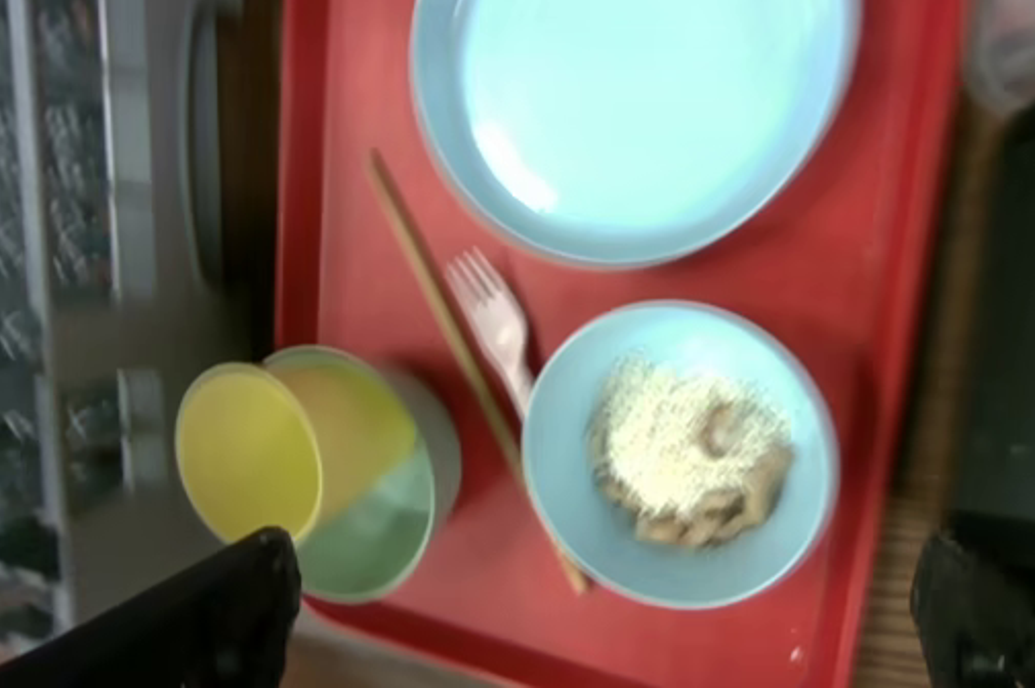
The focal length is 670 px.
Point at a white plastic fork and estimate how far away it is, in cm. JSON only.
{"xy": [480, 289], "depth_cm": 31.4}
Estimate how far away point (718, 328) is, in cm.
25.5
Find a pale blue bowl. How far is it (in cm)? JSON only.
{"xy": [689, 336], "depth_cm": 26.7}
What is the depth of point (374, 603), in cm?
36.1
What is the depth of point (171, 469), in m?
0.34
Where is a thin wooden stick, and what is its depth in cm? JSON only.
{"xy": [394, 205], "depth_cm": 32.9}
